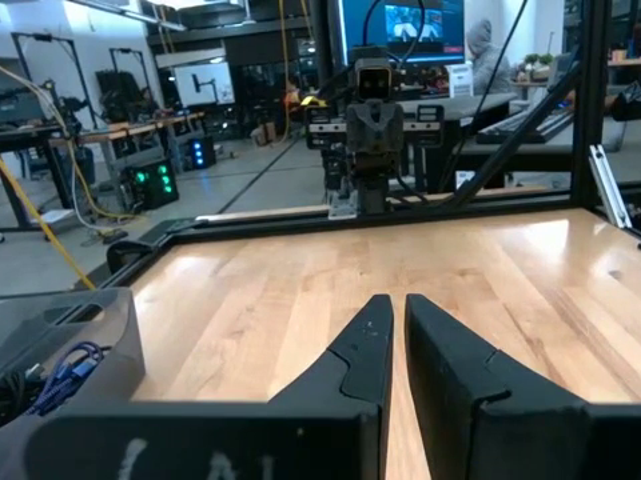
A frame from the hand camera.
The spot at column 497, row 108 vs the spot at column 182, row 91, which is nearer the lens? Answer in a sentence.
The spot at column 497, row 108 sits closer.
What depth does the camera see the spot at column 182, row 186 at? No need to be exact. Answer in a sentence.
It's about 5318 millimeters away.
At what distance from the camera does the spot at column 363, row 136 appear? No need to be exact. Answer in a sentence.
I'd say 541 millimeters.
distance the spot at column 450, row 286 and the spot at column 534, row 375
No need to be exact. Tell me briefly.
Straight line: 462 millimeters.
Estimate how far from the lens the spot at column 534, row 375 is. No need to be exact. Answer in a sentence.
That's 63 millimeters.
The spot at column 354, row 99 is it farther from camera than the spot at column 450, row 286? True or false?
True
